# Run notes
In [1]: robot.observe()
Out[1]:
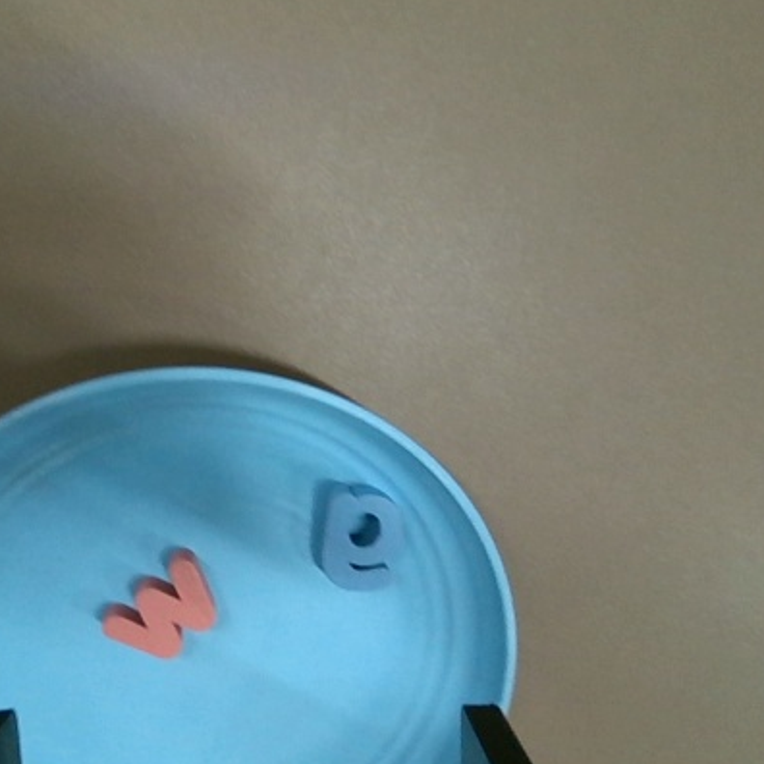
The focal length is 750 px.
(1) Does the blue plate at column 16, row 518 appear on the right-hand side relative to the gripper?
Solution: Nope.
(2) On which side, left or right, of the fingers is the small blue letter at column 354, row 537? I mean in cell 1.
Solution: Right.
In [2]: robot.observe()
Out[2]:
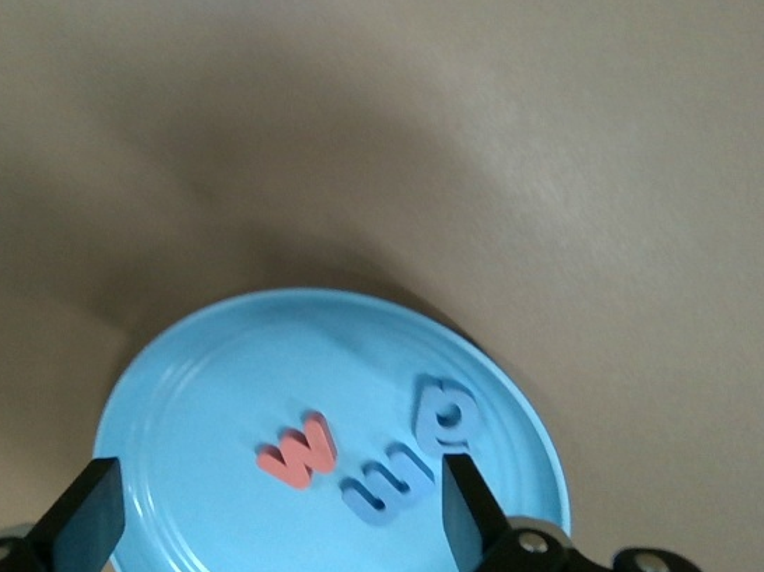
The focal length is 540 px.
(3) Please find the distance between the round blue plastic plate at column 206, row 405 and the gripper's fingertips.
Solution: 8.4 centimetres.
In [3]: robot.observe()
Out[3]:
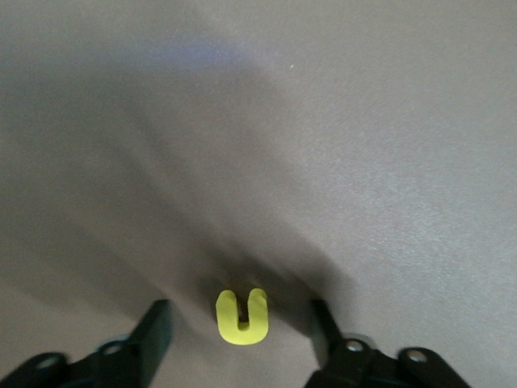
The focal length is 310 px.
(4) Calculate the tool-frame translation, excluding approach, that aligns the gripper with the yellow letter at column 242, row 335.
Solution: Right 0.2 centimetres, then down 0.3 centimetres.
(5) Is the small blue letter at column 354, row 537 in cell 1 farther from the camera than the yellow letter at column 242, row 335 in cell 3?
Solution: Yep.
